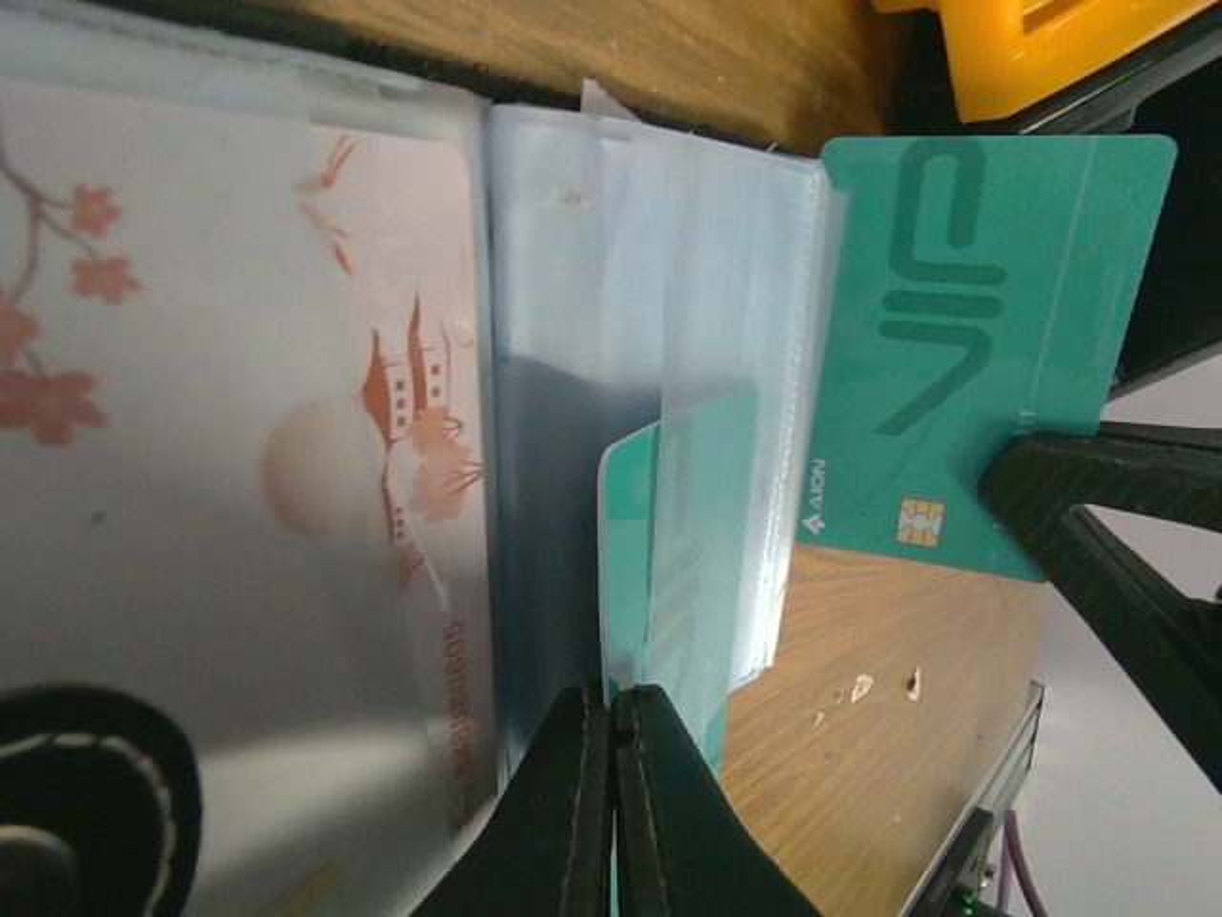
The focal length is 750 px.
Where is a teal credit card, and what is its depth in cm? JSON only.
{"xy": [995, 249], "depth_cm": 13.0}
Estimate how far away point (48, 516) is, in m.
0.051
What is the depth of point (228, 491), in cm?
6.0
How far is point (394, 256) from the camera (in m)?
0.069
